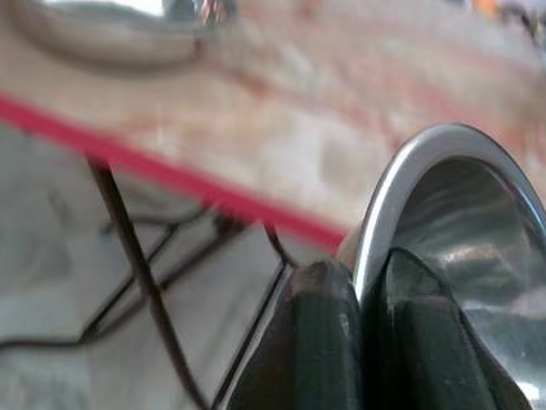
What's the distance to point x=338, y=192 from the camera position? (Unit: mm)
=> 288 millimeters.
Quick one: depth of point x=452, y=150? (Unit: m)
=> 0.13 meters.
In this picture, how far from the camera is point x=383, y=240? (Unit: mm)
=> 92 millimeters.
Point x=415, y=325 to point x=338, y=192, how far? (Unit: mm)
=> 223 millimeters.
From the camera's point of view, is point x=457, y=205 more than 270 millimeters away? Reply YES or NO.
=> NO.
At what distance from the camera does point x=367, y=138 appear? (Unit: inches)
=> 14 inches.
